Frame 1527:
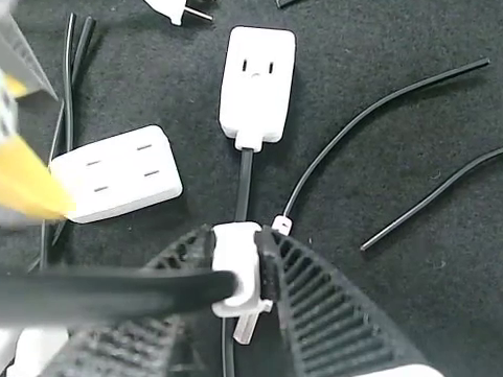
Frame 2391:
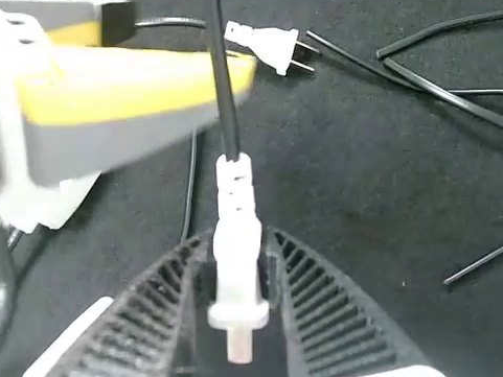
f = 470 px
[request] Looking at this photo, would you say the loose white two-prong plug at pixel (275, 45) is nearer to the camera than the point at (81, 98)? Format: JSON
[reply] {"answer": false}
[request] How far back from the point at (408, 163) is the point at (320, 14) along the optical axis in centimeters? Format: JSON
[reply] {"answer_cm": 4}
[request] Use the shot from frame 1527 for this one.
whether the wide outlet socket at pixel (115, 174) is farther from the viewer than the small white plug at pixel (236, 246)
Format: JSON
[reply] {"answer": true}
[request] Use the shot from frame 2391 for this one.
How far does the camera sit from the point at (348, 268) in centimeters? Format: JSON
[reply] {"answer_cm": 22}
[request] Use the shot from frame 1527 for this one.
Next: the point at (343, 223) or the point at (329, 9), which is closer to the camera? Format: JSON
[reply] {"answer": "point at (343, 223)"}
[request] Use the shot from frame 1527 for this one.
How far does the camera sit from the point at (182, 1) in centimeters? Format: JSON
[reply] {"answer_cm": 23}
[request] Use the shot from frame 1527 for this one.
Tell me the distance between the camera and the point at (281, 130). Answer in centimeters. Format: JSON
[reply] {"answer_cm": 21}
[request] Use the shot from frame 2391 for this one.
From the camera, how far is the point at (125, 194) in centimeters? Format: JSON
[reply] {"answer_cm": 25}
